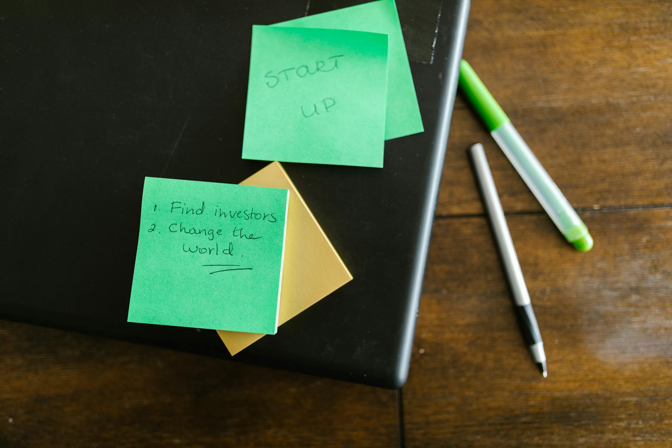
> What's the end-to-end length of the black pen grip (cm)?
2.6 centimeters.
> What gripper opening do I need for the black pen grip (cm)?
1.1 centimeters.
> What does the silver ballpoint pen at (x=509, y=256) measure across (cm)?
1.0 centimeters.
